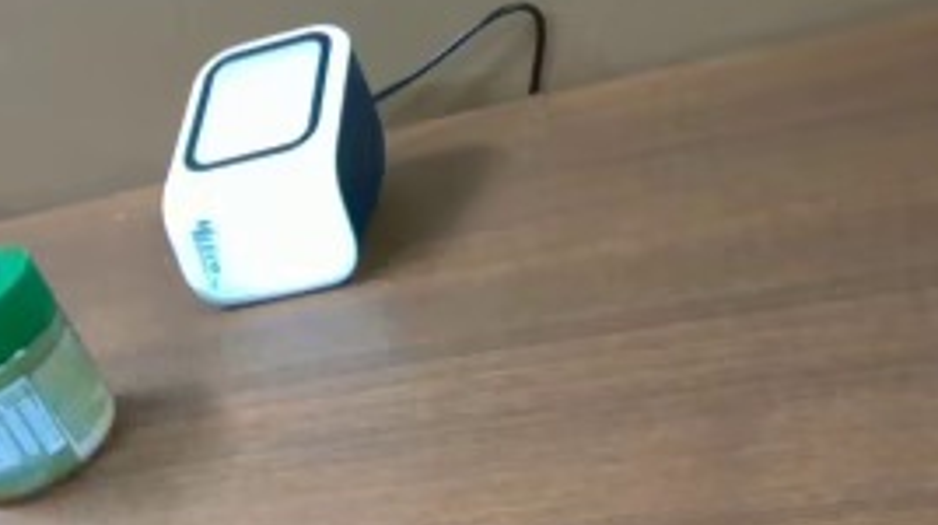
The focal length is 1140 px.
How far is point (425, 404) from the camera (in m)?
0.427
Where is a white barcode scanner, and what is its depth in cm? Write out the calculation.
Location: (278, 148)
Edges: (165, 195), (383, 140)
Size in pixels = √((383 - 165)² + (195 - 140)²) = 225 px
Actual size ≈ 10.7 cm
Depth = focal length × actual size / size in pixels = 1140 × 10.7 / 225 = 54.2 cm
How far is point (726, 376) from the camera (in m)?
0.388
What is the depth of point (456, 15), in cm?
64.3
